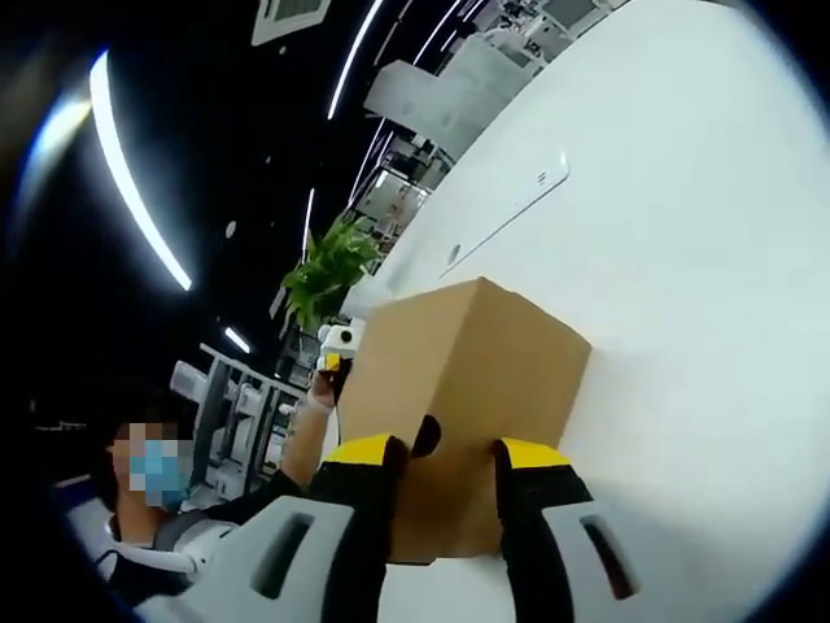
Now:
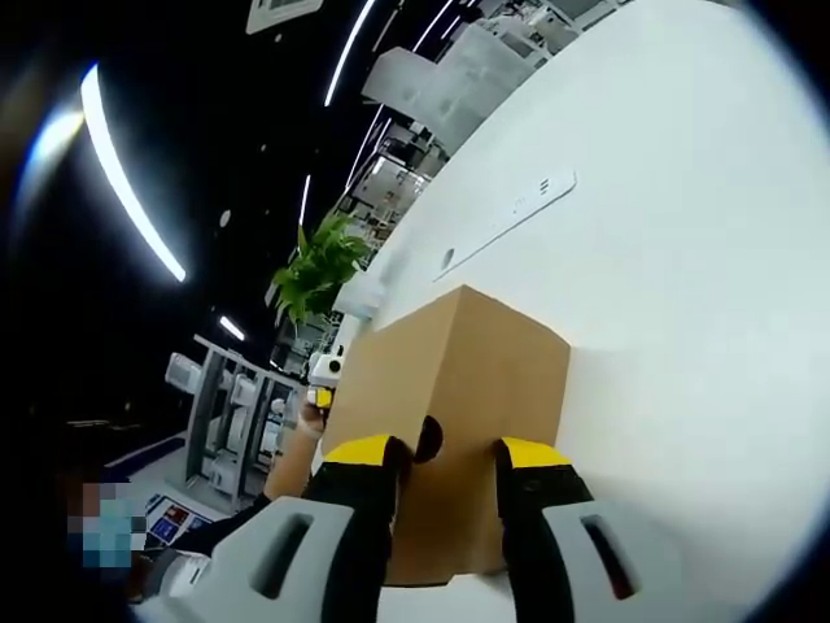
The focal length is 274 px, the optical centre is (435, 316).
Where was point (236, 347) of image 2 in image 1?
[242, 357]
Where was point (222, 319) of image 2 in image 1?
[227, 331]
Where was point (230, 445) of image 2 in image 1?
[234, 455]
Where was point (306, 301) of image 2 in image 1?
[314, 304]
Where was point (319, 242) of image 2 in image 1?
[327, 245]
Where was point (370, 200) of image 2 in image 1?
[373, 214]
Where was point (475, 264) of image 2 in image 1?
[478, 257]
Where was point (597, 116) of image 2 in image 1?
[587, 113]
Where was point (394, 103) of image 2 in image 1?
[396, 116]
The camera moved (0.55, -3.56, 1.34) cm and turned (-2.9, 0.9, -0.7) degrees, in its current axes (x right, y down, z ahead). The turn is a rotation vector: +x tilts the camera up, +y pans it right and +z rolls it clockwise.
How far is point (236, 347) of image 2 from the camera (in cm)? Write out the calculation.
Match in image 1: (242, 357)
Lens distortion: too large to triangulate
Estimated depth ≈ 383.7 cm
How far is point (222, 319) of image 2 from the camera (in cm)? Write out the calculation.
Match in image 1: (227, 331)
Lens distortion: too large to triangulate
Estimated depth ≈ 318.5 cm
